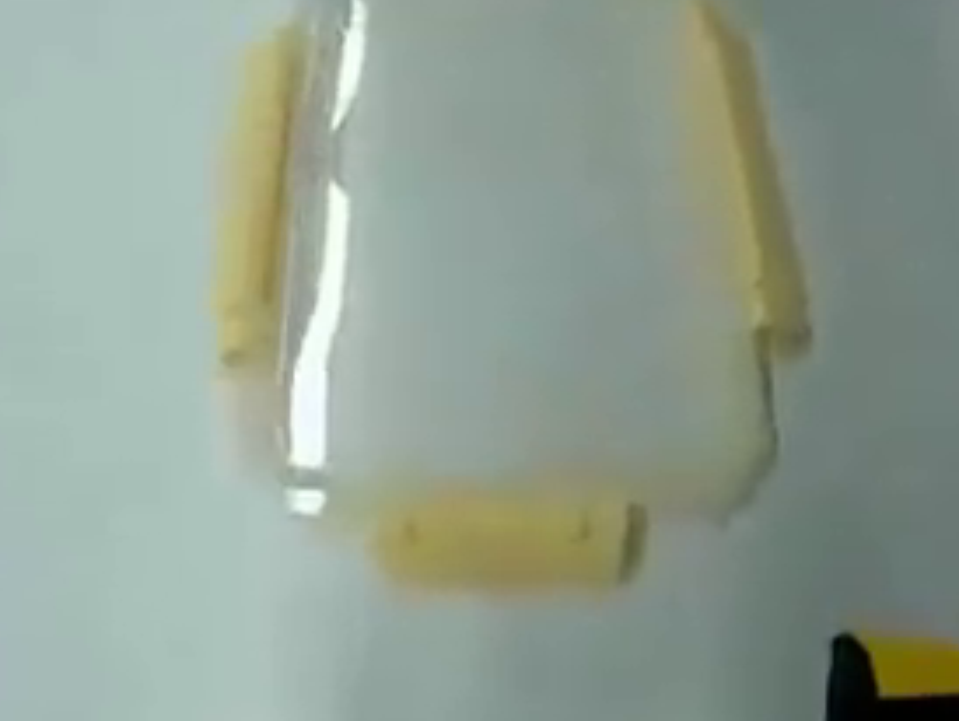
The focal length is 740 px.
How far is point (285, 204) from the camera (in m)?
0.229
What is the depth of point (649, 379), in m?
0.187
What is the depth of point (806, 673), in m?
0.151
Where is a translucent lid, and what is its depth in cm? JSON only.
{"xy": [516, 316], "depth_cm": 20.1}
